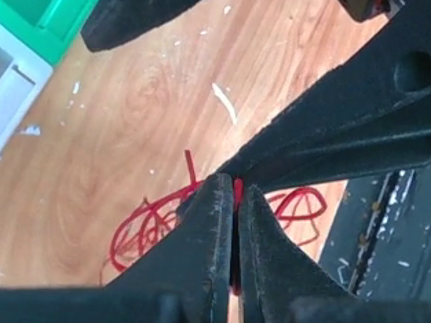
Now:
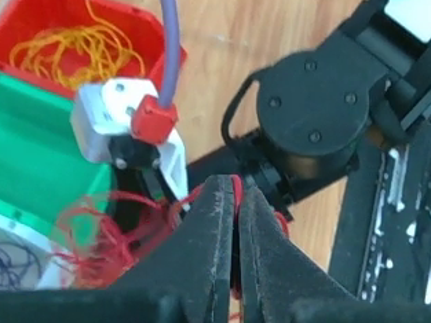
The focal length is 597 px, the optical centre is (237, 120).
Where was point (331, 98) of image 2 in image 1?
moved
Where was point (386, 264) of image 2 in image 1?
out of view
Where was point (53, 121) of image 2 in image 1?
out of view
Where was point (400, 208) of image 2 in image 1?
out of view
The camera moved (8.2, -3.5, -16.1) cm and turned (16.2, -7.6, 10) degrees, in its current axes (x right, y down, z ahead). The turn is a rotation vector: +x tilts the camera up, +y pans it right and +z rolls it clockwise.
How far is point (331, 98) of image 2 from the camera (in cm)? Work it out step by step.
In image 1: it moved, so can't triangulate
Depth by eye ≈ 30.7 cm
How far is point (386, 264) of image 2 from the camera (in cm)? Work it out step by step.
In image 1: out of view, so can't triangulate
Depth by eye ≈ 59.6 cm
